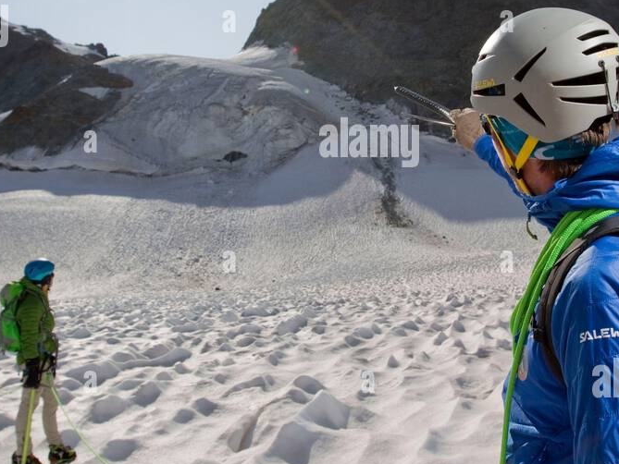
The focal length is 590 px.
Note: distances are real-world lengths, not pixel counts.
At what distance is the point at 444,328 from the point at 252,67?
42.2 m

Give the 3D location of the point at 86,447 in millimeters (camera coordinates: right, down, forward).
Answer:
(-1948, 1896, 5643)

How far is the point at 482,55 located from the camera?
2.08 metres

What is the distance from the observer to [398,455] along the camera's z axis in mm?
4563

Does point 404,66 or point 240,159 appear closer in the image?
point 240,159

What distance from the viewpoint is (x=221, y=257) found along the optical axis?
24520 mm

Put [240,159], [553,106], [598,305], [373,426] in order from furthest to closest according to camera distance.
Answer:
[240,159], [373,426], [553,106], [598,305]

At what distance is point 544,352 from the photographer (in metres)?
1.58

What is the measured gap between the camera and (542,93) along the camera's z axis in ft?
6.05

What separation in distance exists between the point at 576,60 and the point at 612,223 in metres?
0.71

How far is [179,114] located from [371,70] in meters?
15.5

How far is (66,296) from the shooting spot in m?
19.7

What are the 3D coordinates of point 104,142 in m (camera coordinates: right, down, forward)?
(-12.09, -5.42, 36.25)

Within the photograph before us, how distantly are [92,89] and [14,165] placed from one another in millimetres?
7749

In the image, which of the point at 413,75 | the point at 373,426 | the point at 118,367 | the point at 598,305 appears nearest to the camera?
the point at 598,305

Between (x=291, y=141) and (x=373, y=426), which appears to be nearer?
(x=373, y=426)

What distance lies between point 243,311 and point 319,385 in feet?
17.6

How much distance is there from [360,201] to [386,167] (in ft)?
14.8

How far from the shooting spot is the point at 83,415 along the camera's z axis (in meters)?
6.37

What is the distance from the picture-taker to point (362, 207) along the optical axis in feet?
93.6

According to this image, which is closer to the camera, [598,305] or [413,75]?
[598,305]

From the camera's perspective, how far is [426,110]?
1478 inches

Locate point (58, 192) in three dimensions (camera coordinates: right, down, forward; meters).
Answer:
(-12.79, -2.14, 31.86)
